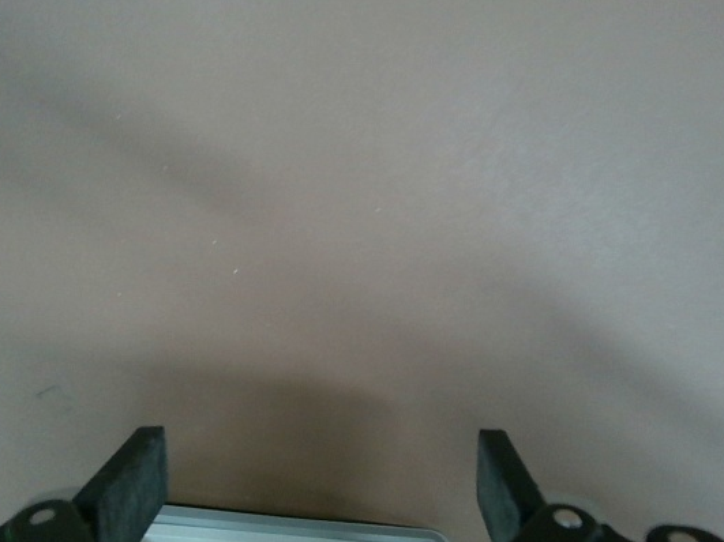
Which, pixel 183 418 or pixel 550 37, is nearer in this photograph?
pixel 550 37

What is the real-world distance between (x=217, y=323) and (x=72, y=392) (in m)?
0.126

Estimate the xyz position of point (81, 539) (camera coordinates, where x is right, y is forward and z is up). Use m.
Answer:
(-0.051, 0.096, -0.049)

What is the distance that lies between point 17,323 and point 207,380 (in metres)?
0.142

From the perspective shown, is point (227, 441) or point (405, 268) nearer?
point (405, 268)

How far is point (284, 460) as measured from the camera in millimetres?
435

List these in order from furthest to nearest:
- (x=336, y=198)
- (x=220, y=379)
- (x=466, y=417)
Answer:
(x=466, y=417)
(x=220, y=379)
(x=336, y=198)

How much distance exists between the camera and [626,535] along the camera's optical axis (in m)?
0.495

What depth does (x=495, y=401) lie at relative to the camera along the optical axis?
433mm

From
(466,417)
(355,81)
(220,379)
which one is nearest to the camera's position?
(355,81)

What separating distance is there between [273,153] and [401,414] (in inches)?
9.02

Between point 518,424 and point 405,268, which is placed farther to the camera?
point 518,424

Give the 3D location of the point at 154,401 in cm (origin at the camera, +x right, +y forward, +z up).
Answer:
(-16.0, 40.7, -10.0)

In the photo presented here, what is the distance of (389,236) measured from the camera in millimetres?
379

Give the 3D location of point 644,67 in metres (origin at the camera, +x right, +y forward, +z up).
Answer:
(0.191, 0.355, 0.138)

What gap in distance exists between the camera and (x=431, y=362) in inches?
16.39

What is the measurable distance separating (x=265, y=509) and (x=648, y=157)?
411 mm

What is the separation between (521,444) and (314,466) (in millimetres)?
175

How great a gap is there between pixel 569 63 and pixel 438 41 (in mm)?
90

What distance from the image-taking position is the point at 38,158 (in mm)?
340

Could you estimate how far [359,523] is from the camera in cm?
46.3

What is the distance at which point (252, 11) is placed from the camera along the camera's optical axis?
0.322 meters

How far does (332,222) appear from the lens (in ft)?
1.220
